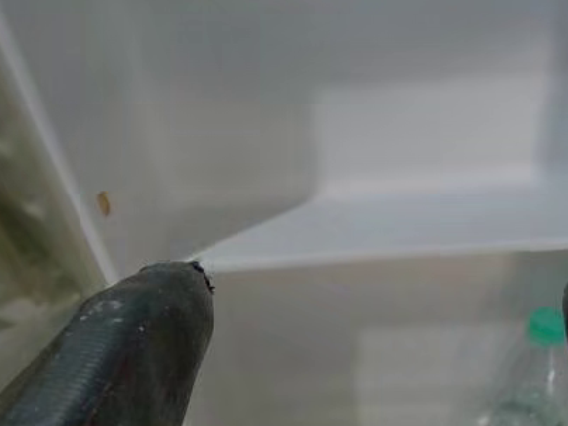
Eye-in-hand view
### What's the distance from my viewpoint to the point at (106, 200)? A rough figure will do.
Approx. 357 mm

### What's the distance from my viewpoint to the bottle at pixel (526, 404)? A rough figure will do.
Approx. 482 mm

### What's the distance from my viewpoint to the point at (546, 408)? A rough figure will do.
Approx. 465 mm

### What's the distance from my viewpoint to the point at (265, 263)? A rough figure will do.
Approx. 376 mm

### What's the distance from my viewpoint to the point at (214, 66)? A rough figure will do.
Approx. 352 mm

